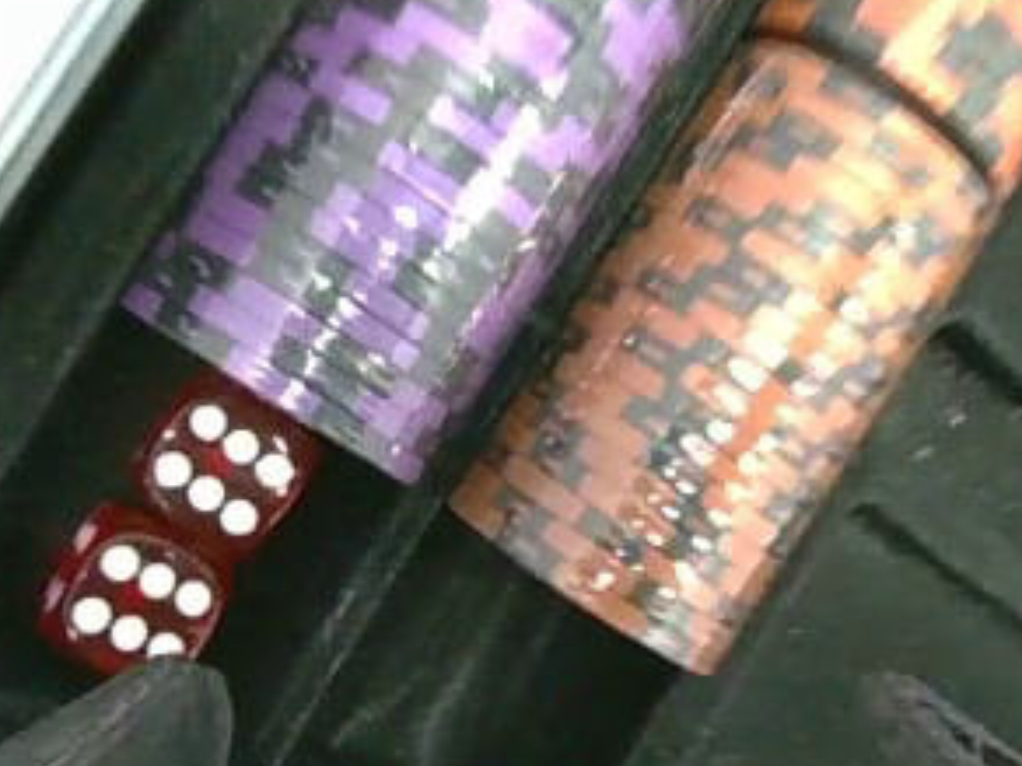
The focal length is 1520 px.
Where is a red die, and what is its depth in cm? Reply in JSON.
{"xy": [131, 603], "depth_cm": 17.6}
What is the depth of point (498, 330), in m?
0.170
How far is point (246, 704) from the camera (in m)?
0.185
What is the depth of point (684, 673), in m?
0.202
